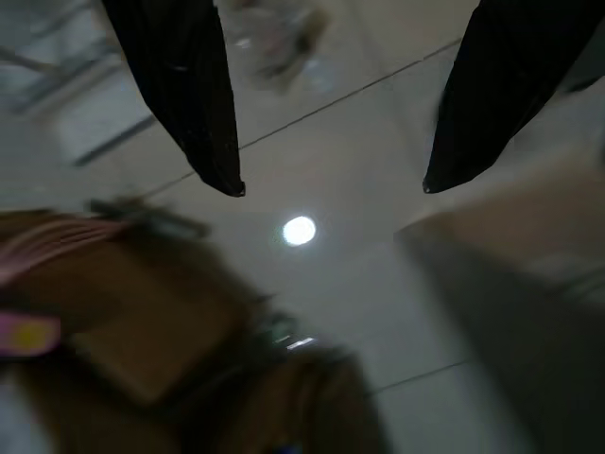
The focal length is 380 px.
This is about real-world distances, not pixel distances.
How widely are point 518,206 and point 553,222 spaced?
0.285ft

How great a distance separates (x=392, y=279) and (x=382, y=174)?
0.767 ft

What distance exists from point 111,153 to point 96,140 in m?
0.042

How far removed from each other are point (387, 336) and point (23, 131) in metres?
1.017

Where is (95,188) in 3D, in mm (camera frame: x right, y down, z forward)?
(-515, -116, 912)

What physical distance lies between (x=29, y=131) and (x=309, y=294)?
0.799 m

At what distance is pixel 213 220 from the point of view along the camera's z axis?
87.8cm

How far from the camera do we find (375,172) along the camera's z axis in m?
0.824

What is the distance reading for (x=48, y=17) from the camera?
85.5 cm

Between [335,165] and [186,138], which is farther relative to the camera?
[335,165]

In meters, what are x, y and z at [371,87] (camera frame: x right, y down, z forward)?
(0.145, -0.322, 0.808)

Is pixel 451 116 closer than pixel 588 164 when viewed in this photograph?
Yes

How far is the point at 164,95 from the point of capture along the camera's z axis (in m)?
0.074

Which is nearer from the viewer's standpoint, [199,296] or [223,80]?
[223,80]

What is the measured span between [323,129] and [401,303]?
424 mm

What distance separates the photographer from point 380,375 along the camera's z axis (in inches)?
33.90

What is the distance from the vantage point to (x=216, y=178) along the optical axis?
9.9 cm

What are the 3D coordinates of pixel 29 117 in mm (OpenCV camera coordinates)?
(-676, -292, 908)

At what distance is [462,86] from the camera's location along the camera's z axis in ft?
0.289

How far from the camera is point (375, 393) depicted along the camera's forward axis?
0.862 m

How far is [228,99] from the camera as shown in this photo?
0.088m
